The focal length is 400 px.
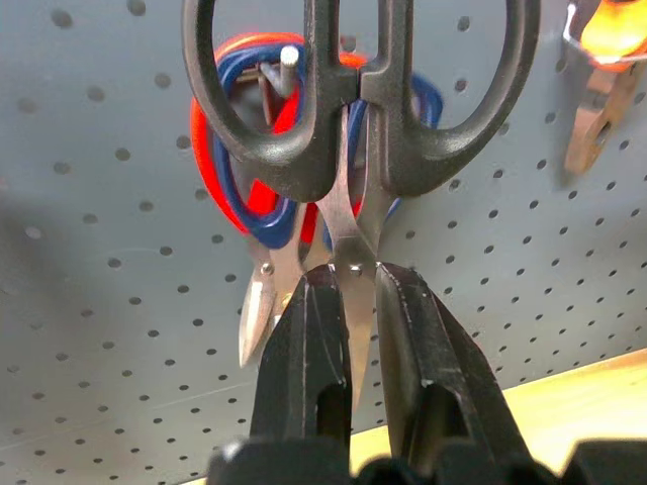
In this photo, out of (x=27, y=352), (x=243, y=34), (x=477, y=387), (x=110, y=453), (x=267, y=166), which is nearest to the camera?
(x=477, y=387)

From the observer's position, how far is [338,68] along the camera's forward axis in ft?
0.262

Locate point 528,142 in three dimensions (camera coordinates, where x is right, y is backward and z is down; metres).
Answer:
(0.103, -0.198, -0.051)

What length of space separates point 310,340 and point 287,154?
0.130 feet

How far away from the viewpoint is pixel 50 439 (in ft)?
0.806

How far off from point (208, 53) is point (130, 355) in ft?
0.630

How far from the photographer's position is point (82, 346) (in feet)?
0.688

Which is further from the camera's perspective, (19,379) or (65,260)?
(19,379)

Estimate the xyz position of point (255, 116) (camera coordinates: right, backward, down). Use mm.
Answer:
(-27, -158, -51)

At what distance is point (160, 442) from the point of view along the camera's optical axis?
0.268 meters

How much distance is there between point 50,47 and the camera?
0.135 metres

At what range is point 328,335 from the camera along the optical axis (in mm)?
70

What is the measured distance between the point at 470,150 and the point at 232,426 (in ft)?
0.838

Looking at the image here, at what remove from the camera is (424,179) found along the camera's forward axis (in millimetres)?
86

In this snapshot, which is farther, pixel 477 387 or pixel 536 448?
pixel 536 448

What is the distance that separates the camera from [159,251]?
18.6cm

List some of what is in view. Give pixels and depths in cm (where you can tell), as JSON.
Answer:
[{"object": "small black-handled scissors", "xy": [354, 112]}, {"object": "metal hook", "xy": [288, 61], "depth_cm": 13.0}]

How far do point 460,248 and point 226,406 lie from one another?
0.586ft
